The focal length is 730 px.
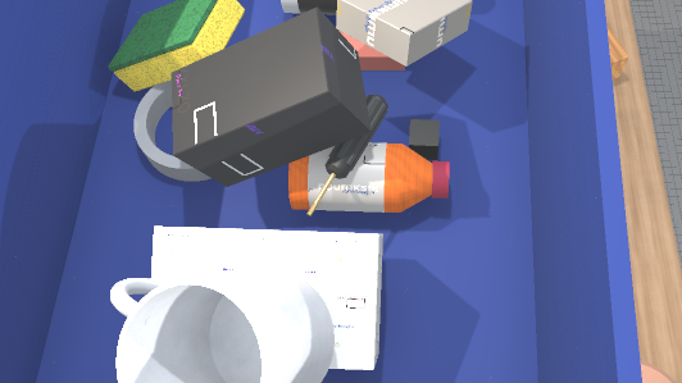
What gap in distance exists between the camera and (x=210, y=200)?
0.631m

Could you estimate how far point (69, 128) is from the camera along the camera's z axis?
24.22 inches

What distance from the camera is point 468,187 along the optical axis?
617 millimetres

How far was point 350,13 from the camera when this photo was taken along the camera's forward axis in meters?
0.582

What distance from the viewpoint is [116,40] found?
0.697 m

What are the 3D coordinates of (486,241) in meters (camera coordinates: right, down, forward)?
(0.120, 0.041, 0.595)

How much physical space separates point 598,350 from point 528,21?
0.371 metres

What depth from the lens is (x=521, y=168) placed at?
621mm

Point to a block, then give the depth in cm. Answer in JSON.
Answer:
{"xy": [424, 137], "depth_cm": 61.2}

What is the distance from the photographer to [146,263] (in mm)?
612

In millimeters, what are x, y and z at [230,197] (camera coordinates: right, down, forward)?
(-92, 5, 630)

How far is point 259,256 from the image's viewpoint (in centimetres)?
51.3

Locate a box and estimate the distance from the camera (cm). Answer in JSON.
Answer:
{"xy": [268, 100], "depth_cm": 52.0}

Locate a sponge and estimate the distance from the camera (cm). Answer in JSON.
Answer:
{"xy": [176, 36], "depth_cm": 60.2}
